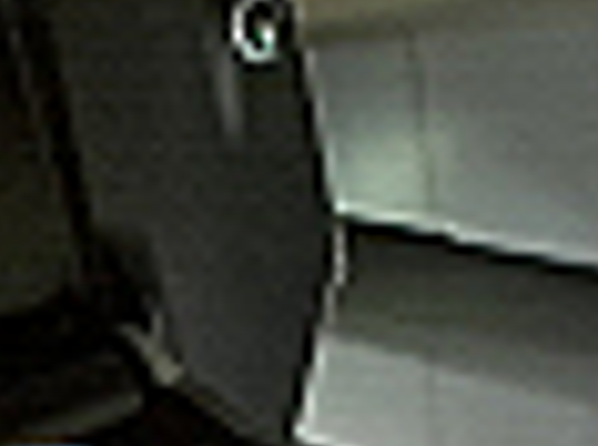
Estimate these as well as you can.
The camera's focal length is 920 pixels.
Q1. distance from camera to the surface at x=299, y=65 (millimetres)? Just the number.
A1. 774

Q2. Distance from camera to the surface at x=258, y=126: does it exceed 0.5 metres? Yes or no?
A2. Yes

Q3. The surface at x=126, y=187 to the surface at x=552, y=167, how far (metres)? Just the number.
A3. 0.340

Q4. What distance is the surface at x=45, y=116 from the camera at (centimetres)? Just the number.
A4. 63.4

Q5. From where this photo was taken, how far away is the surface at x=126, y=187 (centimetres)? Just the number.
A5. 65.1

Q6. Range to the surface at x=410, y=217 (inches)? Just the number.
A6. 35.1

